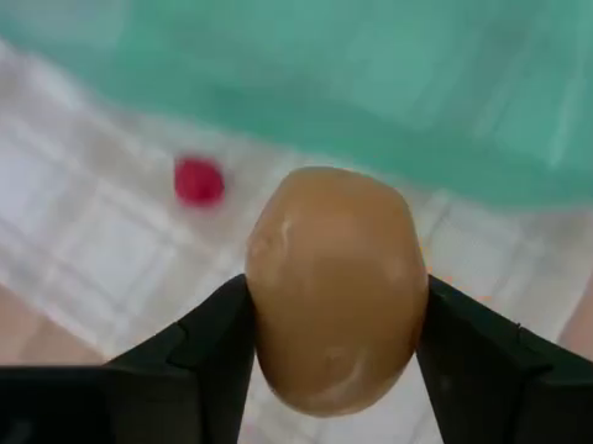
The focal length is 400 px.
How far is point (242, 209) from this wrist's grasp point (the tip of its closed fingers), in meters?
0.093

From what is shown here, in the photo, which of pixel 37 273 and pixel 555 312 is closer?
pixel 555 312

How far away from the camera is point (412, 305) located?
0.285ft

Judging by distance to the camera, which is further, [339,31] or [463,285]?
[339,31]

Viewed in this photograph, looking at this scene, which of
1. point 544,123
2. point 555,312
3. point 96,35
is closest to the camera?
point 555,312

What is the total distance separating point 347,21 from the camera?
203mm

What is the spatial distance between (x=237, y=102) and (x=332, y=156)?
5.4 cm

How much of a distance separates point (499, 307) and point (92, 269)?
0.183m

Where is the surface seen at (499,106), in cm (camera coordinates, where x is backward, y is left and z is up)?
(-18.8, -9.6, 5.5)

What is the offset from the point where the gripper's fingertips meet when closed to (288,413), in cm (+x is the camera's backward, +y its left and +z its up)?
(-5.6, 1.4, -6.0)

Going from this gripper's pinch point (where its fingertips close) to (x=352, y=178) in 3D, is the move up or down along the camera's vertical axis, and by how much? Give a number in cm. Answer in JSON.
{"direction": "up", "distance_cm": 3.1}

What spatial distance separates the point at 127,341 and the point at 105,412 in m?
0.155

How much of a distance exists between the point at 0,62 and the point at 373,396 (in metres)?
0.257

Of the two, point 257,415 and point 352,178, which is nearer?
point 352,178

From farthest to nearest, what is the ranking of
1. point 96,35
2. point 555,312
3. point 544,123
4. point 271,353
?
1. point 96,35
2. point 544,123
3. point 555,312
4. point 271,353

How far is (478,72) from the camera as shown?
0.633ft

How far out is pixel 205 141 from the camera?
19.9cm

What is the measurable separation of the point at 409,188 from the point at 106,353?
155 mm

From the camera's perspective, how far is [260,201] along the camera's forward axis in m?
0.190

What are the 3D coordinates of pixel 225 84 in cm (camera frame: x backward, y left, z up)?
(-20.0, 3.5, 6.9)

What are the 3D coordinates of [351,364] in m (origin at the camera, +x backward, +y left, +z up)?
(-0.086, -0.012, -0.031)

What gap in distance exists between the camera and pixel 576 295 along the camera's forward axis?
0.166 metres

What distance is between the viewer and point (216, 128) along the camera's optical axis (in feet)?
0.652

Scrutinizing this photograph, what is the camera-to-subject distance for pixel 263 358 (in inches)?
3.63

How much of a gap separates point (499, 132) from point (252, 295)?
0.500ft

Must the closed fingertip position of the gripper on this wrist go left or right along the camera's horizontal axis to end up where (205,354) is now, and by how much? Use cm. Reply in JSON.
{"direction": "left", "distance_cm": 2.5}

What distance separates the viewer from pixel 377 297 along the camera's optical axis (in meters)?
0.084
